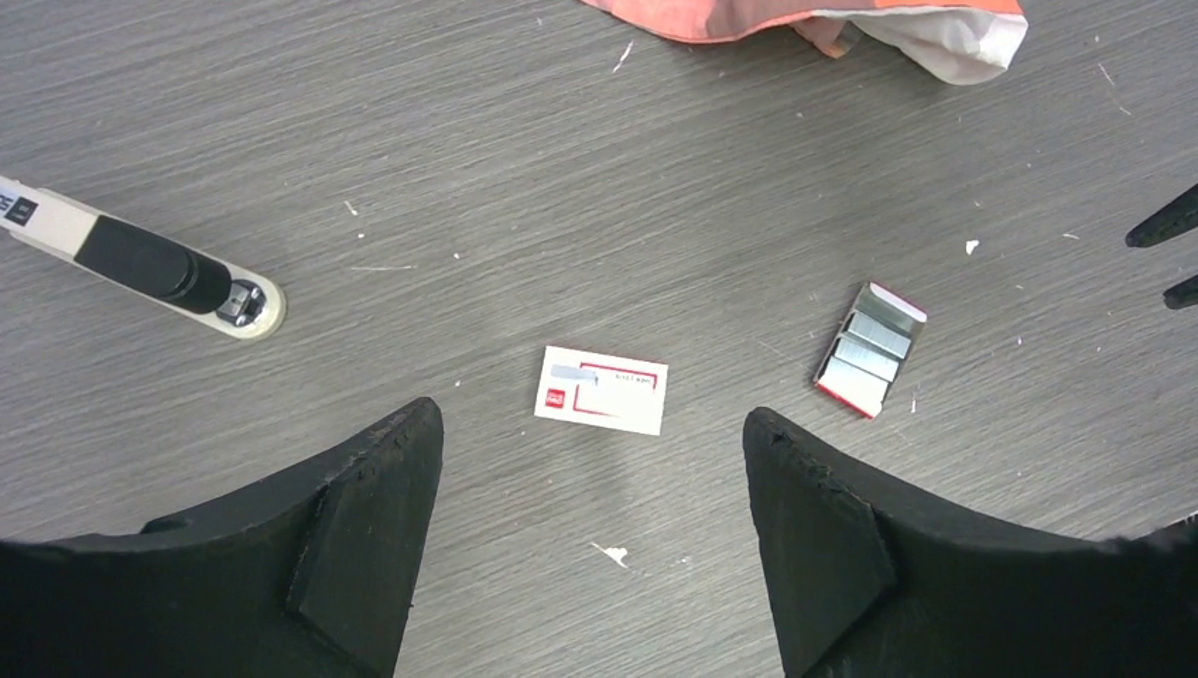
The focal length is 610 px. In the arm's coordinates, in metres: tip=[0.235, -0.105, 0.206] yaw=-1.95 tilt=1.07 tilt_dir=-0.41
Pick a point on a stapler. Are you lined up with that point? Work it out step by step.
Stapler: pixel (205, 288)
Spot straight below the gripper: (573, 442)
Gap right in the picture ≈ -0.173 m
Gap up in the picture ≈ 0.068 m
Picture right, in the arm's axes = (cos(yaw), sin(yaw)) = (cos(-1.95), sin(-1.95)) = (-0.370, -0.929)
Picture up, in the arm's axes = (-sin(yaw), cos(yaw)) = (0.929, -0.370)
Move = gap right × picture right + gap up × picture up = -0.173 × (-0.370, -0.929) + 0.068 × (0.929, -0.370) = (0.127, 0.136) m
Goal = tip + move = (0.235, -0.105) + (0.127, 0.136) = (0.362, 0.031) m
Distance to move = √(0.127² + 0.136²) = 0.186 m
Lined up (within 0.02 m)? 0.186 ≥ 0.02, so no
